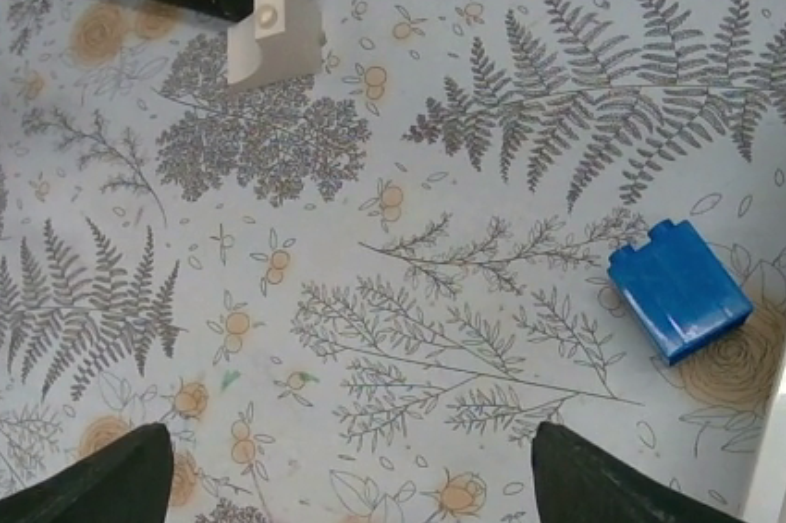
<question>To set a sponge in the opposite half of the image from the blue brick at (679, 287), should the robot put it in the left or right half?
a: left
b: right</question>
<answer>a</answer>
<question>To fix the centring error on the blue brick at (679, 287), should the camera be rotated right or left?
a: right
b: left</question>
<answer>a</answer>
